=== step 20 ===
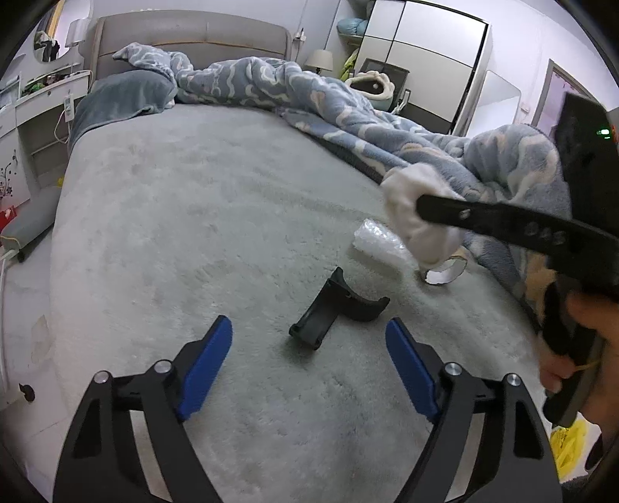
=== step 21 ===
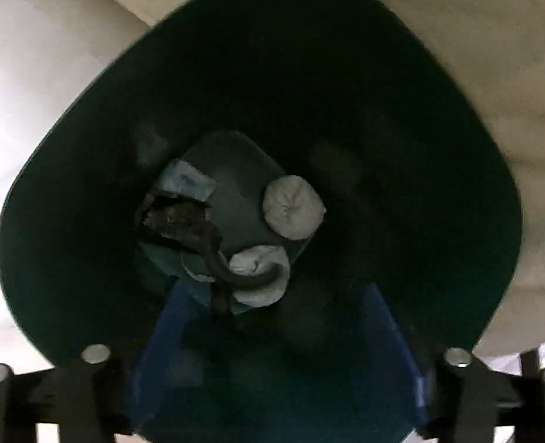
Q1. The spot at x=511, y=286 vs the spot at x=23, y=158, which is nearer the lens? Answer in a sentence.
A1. The nearer one is the spot at x=511, y=286.

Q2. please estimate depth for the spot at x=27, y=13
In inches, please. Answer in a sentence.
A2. I'd estimate 12.8in.

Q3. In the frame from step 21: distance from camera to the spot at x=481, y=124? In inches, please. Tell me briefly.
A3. Around 6.6in.

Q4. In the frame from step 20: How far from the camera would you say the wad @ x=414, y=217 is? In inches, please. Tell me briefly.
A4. Looks like 5.8in.

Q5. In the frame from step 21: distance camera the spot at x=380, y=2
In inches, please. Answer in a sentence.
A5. I'd say 5.5in.

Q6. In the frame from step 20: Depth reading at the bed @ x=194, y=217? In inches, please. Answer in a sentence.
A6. The camera is 8.6in from the bed @ x=194, y=217.

